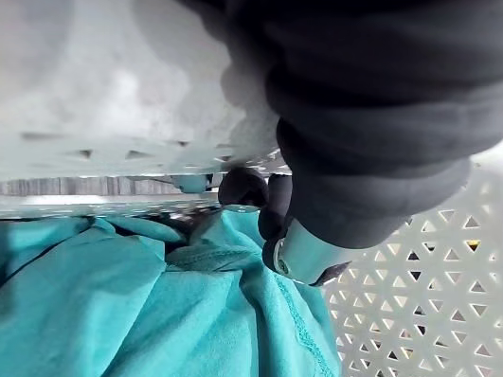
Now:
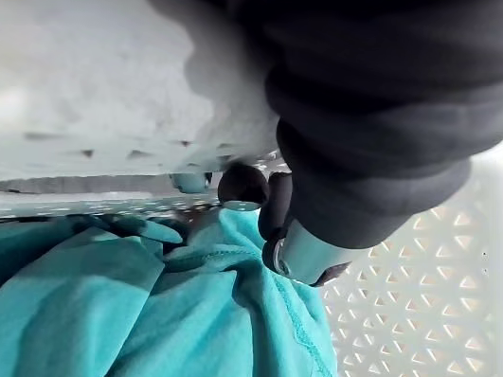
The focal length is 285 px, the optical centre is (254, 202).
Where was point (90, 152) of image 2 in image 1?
on the gripper
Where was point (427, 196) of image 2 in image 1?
on the gripper
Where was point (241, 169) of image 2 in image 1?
on the gripper
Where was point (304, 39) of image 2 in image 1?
on the gripper
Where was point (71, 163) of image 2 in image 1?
on the gripper
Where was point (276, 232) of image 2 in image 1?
on the gripper
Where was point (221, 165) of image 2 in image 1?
on the gripper
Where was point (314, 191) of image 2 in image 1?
on the gripper
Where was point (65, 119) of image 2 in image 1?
on the gripper
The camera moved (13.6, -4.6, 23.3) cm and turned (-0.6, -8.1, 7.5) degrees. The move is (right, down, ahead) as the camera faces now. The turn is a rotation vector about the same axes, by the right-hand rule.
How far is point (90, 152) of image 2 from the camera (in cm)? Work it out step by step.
Match in image 1: it moves with the camera, so can't triangulate
Depth by eye ~ 6.3 cm
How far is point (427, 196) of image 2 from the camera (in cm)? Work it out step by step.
Match in image 1: it moves with the camera, so can't triangulate
Depth by eye ~ 6.0 cm
